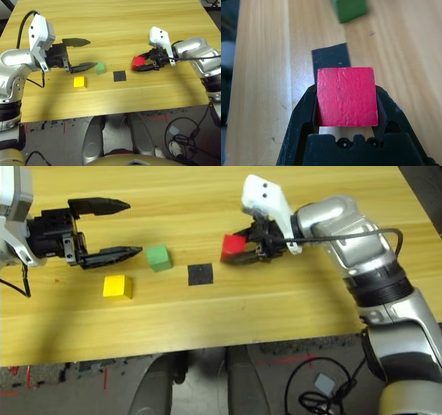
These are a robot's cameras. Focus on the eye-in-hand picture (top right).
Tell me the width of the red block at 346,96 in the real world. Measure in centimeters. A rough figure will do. 4
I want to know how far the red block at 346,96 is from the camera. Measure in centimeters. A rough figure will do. 10
